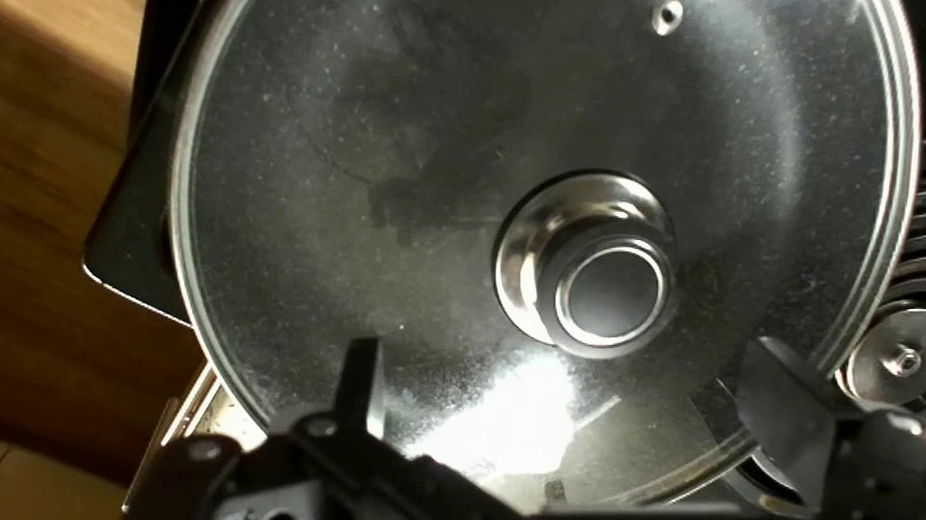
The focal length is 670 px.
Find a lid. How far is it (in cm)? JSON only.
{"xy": [605, 216], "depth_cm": 20.2}
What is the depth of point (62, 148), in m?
1.09
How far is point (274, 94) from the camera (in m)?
0.24
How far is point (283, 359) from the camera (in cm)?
26.7
